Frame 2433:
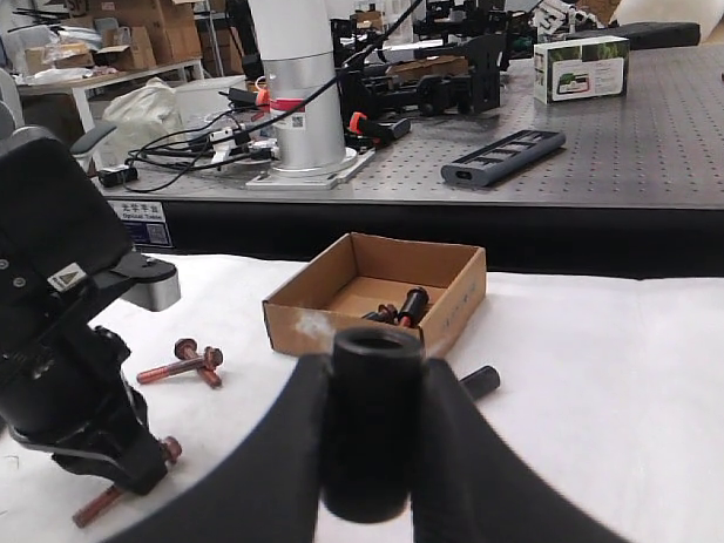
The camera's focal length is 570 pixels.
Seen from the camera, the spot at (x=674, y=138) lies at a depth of 74.7 cm.
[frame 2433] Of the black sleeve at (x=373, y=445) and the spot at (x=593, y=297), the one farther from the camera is the spot at (x=593, y=297).
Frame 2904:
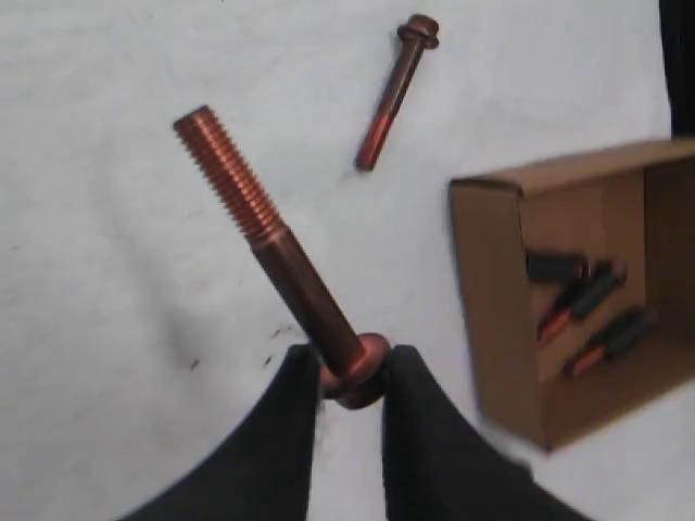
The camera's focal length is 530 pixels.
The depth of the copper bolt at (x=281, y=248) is 9.3 cm.
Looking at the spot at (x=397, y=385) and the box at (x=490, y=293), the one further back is the box at (x=490, y=293).
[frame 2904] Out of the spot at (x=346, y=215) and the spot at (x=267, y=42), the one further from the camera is the spot at (x=346, y=215).
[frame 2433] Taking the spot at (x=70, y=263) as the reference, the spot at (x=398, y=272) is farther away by 29.3 cm.
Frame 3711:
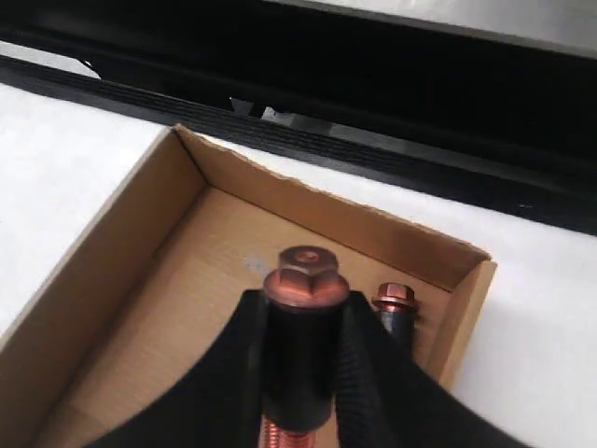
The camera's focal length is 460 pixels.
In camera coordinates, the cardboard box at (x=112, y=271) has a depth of 20.4 cm.
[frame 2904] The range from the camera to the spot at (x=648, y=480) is 41.5 cm.
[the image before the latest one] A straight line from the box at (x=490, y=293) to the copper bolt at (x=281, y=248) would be 19.2 cm long.
